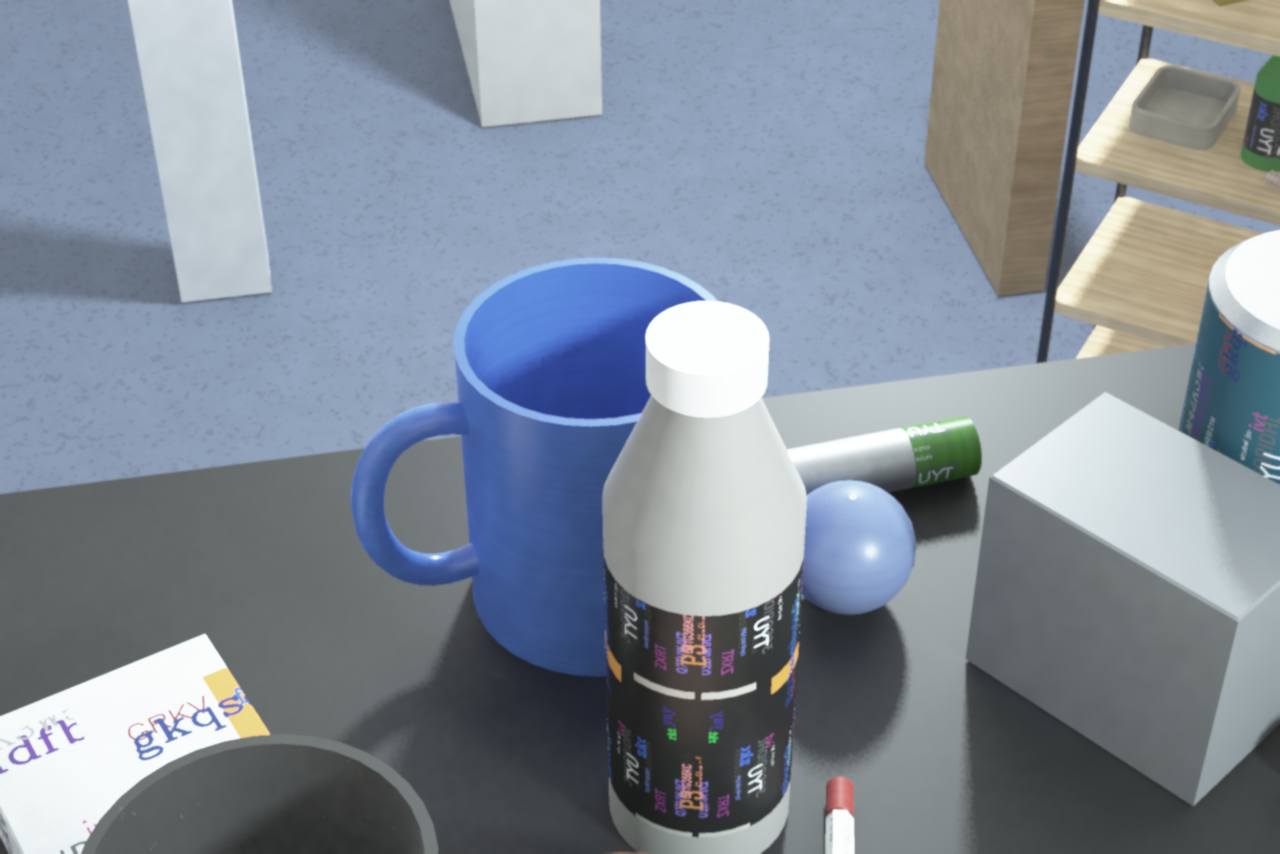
Prompt: For this image, determine the depth of the battery seen at (894, 457). Report lengths in cm. Digits only.
Response: 71.3

Prompt: Distance of the box seen at (1135, 593) from the lens, in cm? Digits only.
Response: 59.3

Prompt: Distance from camera to the bottle seen at (702, 595): does it exceed 110cm?
Response: No

Prompt: The mug seen at (531, 458) — depth, in cm? Digits only.
Response: 60.8

Prompt: How far is the battery seen at (894, 457) from the mug seen at (531, 458), in cm? Digits only.
Response: 15.8

